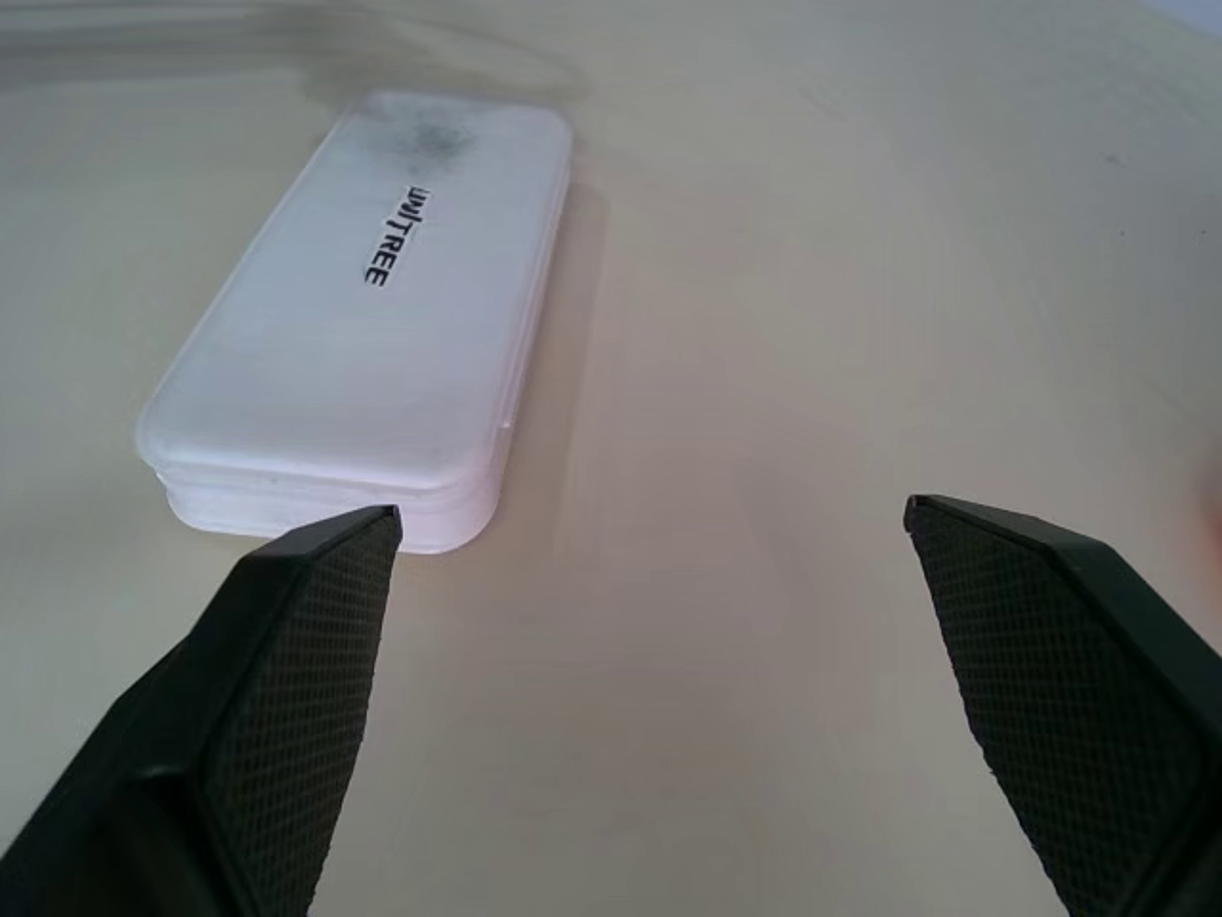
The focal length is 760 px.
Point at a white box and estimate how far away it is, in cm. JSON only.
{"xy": [350, 373], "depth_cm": 15.8}
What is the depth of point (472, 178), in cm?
20.8
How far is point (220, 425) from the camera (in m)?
0.146
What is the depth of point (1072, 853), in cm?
6.8
